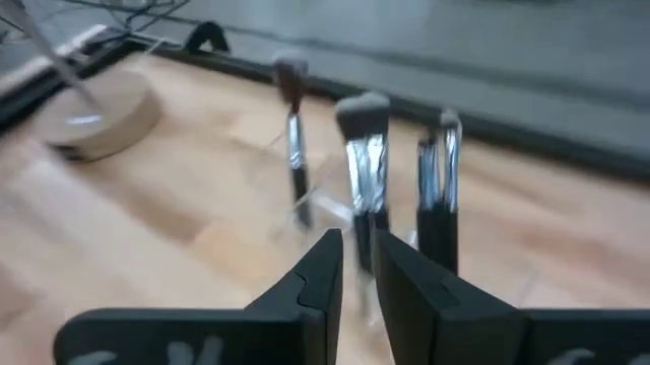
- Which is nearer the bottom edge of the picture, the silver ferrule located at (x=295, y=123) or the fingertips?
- The fingertips are nearer the bottom of the picture than the silver ferrule located at (x=295, y=123).
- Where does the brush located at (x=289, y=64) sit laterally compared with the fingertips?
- To line the gripper up with the brush located at (x=289, y=64), it needs to move 3.4 cm left.
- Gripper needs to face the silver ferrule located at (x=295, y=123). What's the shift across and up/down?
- Centering the claw on the silver ferrule located at (x=295, y=123) means moving it 3.3 cm left and 1.4 cm up.
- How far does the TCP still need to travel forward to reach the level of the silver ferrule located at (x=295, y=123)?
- Counting only the direction the gripper points, the silver ferrule located at (x=295, y=123) is ahead of the jaw tips by 14.1 cm.
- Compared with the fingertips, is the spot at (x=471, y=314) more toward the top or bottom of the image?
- The spot at (x=471, y=314) is nearer the bottom of the image than the fingertips.
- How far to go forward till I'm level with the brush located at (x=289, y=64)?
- Only counting the approach direction, the brush located at (x=289, y=64) is forward of the fingertip plane by 13.4 cm.
